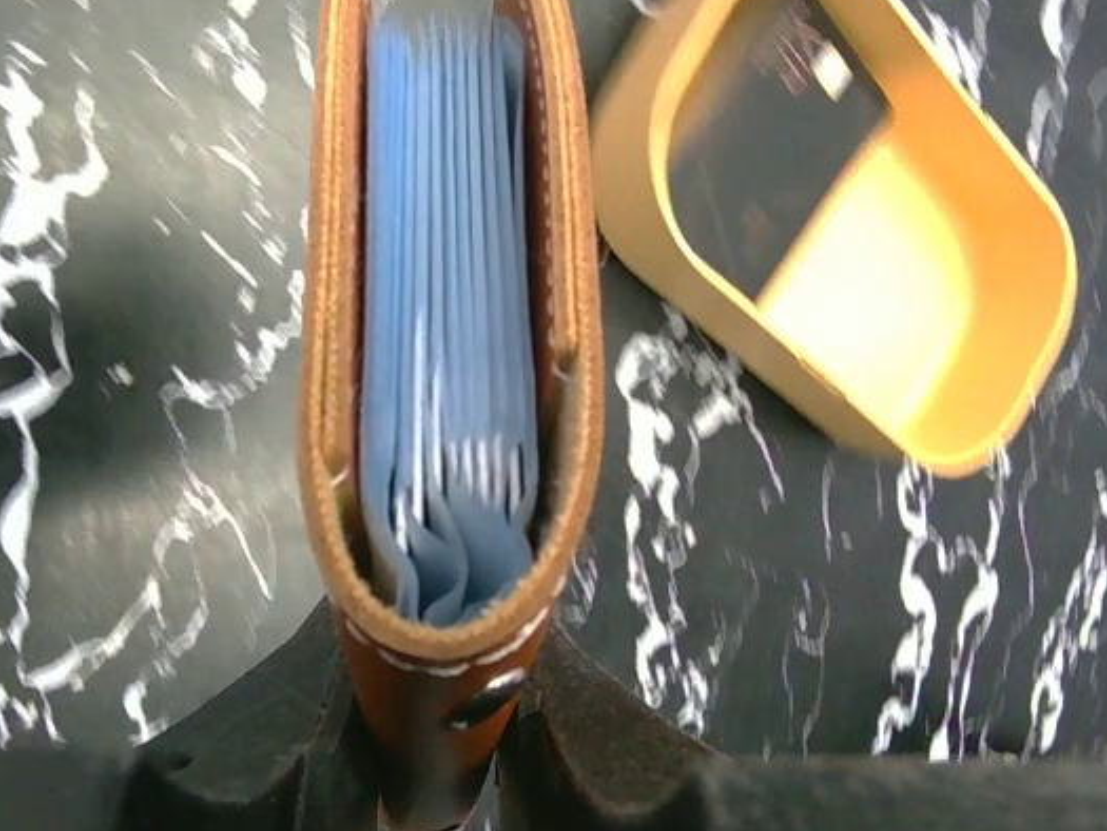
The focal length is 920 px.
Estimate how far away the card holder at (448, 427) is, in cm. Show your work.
Actual size ≈ 2.2 cm
Opposite edges: (303, 390), (602, 404)
Apparent size = √((602 − 303)² + (404 − 390)²) = 299 px
Distance from the camera = focal length × actual size ÷ apparent size = 920 × 2.2 ÷ 299 = 6.8 cm
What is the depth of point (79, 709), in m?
0.250
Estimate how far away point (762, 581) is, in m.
0.347
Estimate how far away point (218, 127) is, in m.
0.234
